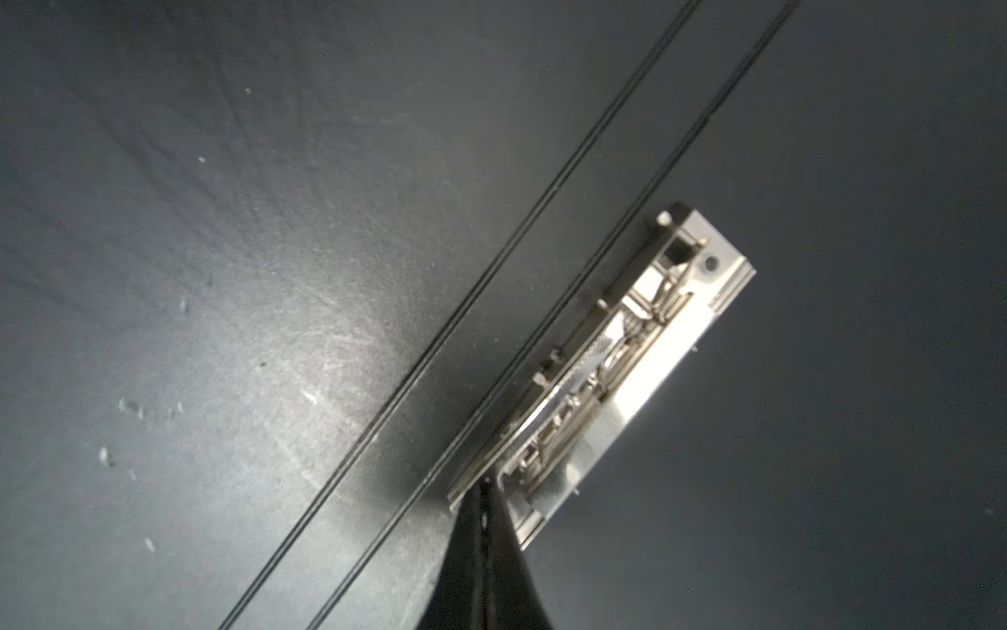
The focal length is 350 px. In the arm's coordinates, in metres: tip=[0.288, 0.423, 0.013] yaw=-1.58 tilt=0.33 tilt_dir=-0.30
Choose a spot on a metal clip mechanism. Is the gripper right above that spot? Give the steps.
Metal clip mechanism: at (676, 287)
Going straight down, the gripper lands at: (479, 492)
Error right in the picture ~ 0.053 m
Error up in the picture ~ 0.054 m
Picture right, in the arm's axes = (cos(yaw), sin(yaw)) = (cos(-1.58), sin(-1.58)) = (-0.009, -1.000)
Picture up, in the arm's axes = (-sin(yaw), cos(yaw)) = (1.000, -0.009)
Move = error right * picture right + error up * picture up = 0.053 * (-0.009, -1.000) + 0.054 * (1.000, -0.009) = (0.054, -0.053) m
Target = tip + move = (0.288, 0.423) + (0.054, -0.053) = (0.342, 0.370) m
Length of the move = sqrt(0.054**2 + (-0.053)**2) = 0.076 m
Lined up (within 0.02 m)? 0.076 >= 0.02, so no
